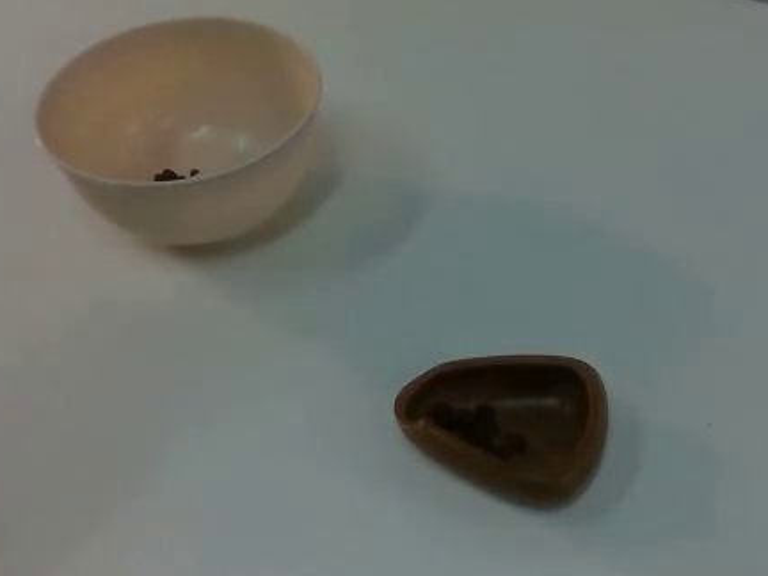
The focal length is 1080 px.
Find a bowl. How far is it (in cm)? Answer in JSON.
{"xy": [203, 104], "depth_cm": 62.5}
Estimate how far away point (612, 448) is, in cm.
48.4
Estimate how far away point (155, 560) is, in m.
0.46
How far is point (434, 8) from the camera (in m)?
0.74
